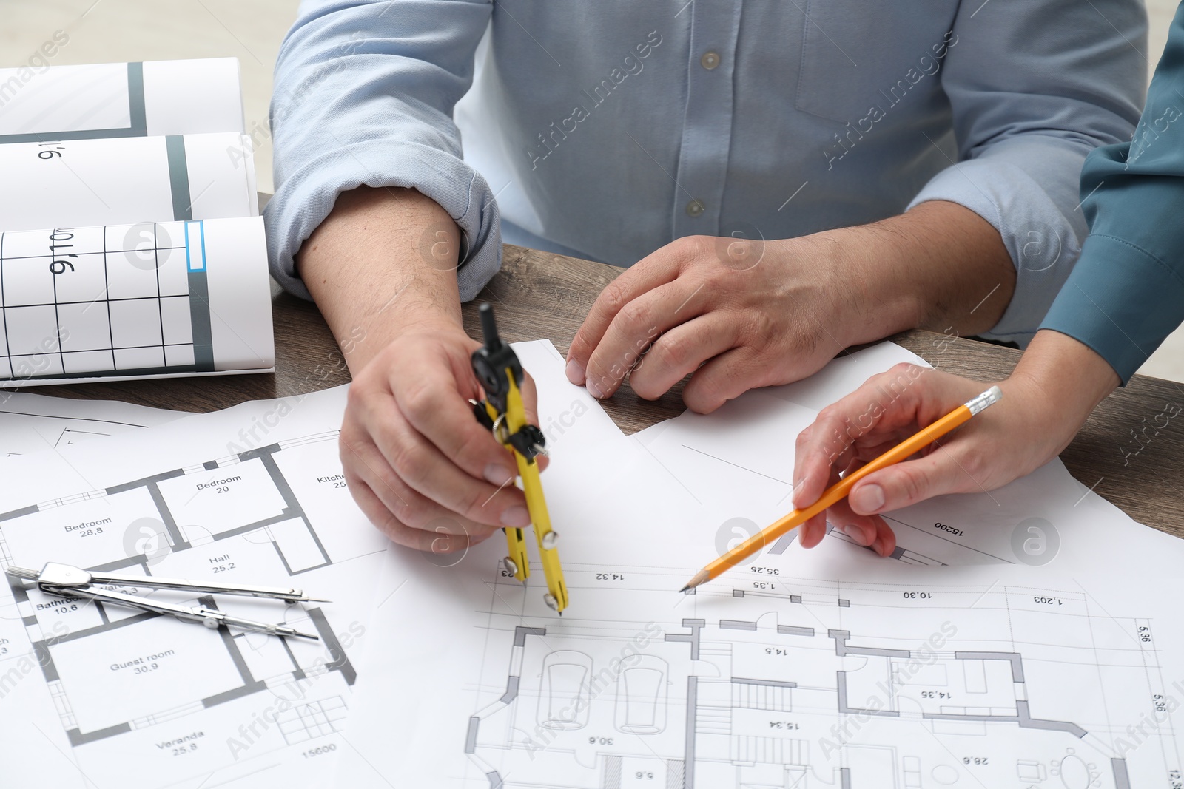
- Camera-to-orange pencil range?
(1) 0.64 m
(2) 0.37 m
- (1) 0.64 m
- What depth would a depth sensor at the camera report for the metal divider compass at pixel (524, 449)?
(1) 0.32 m
(2) 0.18 m
(3) 0.56 m
(4) 0.98 m
- (3) 0.56 m
- How far does the metal divider compass at pixel (524, 449) extend at its longest?
(1) 0.10 m
(2) 0.07 m
(3) 0.14 m
(4) 0.05 m
- (3) 0.14 m
- How long is the orange pencil, measured along its longest visible side?
(1) 0.19 m
(2) 0.04 m
(3) 0.09 m
- (1) 0.19 m
